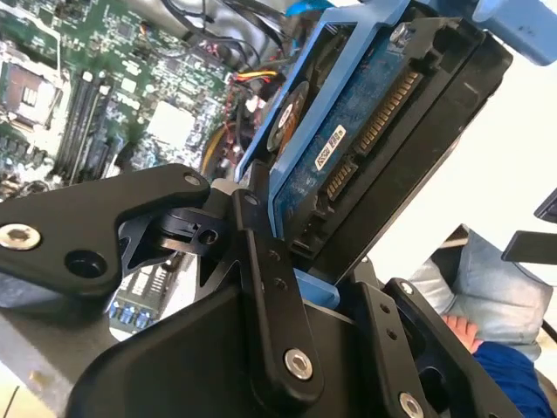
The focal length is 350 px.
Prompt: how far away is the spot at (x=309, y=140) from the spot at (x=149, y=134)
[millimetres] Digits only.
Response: 362

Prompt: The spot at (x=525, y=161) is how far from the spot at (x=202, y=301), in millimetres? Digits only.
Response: 602

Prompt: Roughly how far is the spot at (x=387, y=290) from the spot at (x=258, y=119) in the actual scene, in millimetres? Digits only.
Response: 265

